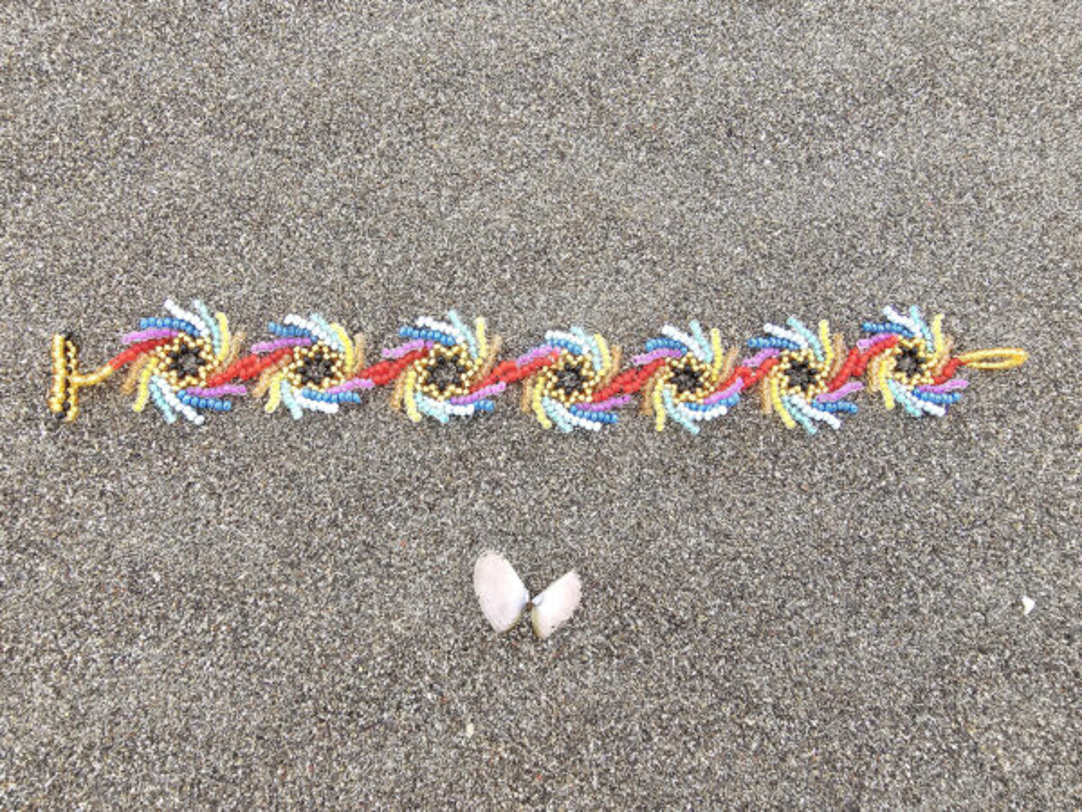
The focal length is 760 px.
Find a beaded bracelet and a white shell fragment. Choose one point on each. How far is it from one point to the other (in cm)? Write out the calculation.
Beaded bracelet: pixel (547, 372), depth ≈ 15.9 cm
White shell fragment: pixel (500, 590), depth ≈ 14.8 cm
Difference across the image ≈ 4.4 cm
Depth difference = 15.9 − 14.8 = 1.1 cm
Distance = √(difference across the image² + depth difference²) = √(4.4² + 1.1²) = 4.5 cm
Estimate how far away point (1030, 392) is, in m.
0.165
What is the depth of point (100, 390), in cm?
15.6
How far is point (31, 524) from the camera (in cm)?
15.0
